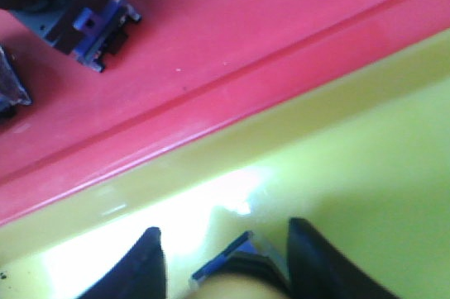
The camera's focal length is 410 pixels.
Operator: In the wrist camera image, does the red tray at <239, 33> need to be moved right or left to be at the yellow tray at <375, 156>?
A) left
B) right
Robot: B
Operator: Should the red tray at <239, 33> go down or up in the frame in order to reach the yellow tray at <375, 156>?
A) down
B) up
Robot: A
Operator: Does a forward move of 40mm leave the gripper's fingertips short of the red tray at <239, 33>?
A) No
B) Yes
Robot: B
